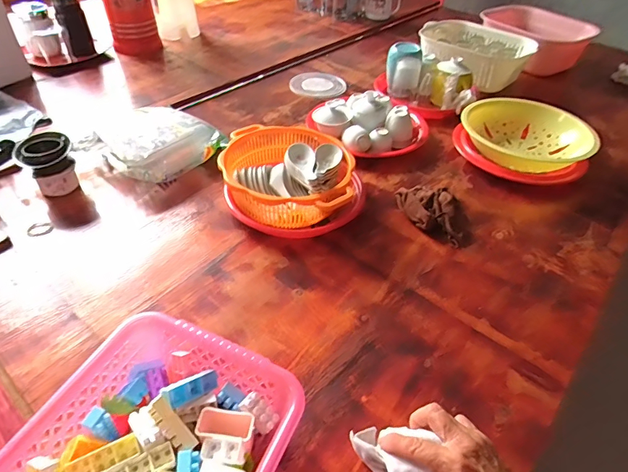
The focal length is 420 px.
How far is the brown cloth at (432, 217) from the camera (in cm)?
70.4
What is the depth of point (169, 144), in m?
0.77
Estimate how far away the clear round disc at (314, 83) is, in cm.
106.8
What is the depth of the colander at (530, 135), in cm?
84.4
